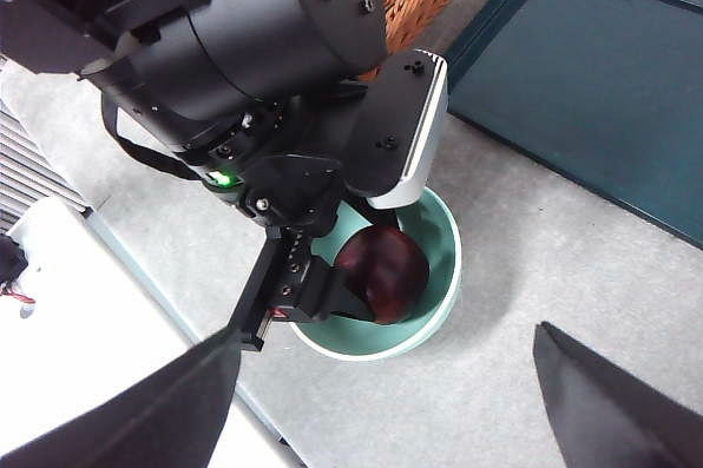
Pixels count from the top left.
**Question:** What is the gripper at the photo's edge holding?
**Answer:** The gripper at the photo's edge is open and holding nothing.

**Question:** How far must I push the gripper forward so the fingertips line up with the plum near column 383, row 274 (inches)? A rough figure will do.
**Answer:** 6

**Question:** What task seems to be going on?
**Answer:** A robot arm seems to be picking up a dark red round object from a bowl or placing it there.

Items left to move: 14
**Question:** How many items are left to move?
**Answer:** There are 14 items left to move.

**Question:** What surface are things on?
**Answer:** Things are on a grey, mottled surface.

